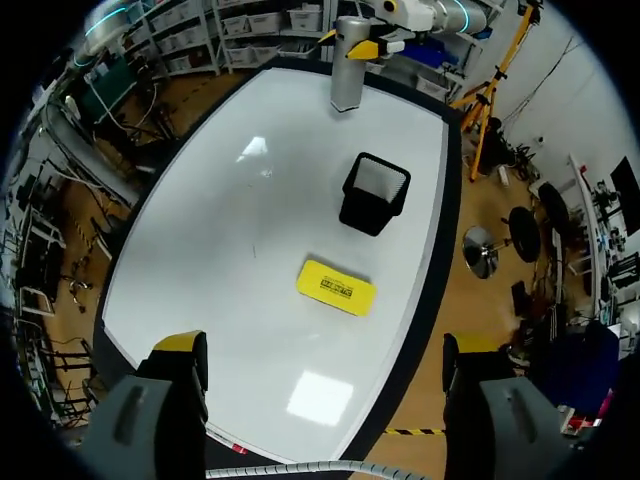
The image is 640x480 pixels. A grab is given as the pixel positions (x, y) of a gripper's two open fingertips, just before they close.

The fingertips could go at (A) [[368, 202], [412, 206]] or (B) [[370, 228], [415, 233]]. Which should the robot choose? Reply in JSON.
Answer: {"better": "A", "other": "slips"}

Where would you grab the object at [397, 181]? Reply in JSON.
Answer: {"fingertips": [[339, 193], [394, 222]]}

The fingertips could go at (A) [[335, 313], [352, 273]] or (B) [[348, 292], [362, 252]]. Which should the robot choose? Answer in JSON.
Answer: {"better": "A", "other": "finger_hits_object"}

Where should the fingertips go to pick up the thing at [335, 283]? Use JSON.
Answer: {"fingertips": [[326, 311], [343, 268]]}

